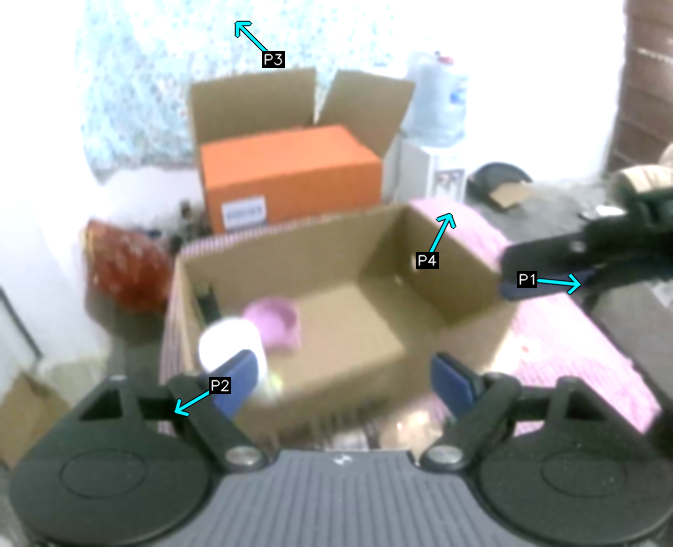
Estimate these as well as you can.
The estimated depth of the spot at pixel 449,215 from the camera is 25.8in.
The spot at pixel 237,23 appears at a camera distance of 40.9in.
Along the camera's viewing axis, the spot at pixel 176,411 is 3.4in out.
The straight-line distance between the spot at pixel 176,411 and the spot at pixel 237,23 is 56.8in.
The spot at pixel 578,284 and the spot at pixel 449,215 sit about 22.0in from each other.
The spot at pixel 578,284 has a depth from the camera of 4.9in.
